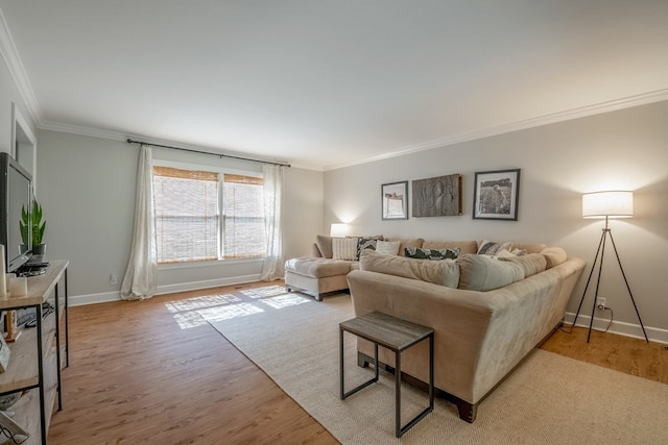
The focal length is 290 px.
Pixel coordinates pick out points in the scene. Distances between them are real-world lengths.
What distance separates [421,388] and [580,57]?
2706mm

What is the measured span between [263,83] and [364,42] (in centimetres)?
106

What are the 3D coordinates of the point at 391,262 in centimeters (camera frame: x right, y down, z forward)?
(42, 29, 207)

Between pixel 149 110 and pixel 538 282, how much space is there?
13.4 feet

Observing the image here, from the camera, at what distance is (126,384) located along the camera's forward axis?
2.07 metres

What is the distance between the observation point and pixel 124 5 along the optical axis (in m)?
1.69

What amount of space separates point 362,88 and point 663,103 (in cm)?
288

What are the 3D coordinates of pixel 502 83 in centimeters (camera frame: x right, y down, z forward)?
(152, -125, 260)

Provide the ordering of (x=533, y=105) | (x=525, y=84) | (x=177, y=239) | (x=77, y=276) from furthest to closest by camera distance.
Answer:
(x=177, y=239), (x=77, y=276), (x=533, y=105), (x=525, y=84)

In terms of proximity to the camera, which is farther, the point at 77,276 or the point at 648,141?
the point at 77,276

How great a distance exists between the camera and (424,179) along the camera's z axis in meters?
4.62

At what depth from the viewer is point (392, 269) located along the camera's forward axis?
2041mm

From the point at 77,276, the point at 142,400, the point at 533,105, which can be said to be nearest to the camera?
the point at 142,400

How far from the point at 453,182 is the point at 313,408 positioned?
353 cm

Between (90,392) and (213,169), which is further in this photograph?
(213,169)

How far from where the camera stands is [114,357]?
246 centimetres

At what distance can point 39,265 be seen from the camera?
1.99 m

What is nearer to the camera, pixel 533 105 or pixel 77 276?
pixel 533 105

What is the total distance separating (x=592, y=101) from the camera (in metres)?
2.97

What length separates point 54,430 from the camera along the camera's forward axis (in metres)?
1.60

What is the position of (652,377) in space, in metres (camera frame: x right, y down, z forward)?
(2.37, 1.16, 2.15)

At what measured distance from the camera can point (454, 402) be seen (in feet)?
5.83

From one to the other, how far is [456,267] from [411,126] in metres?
2.57
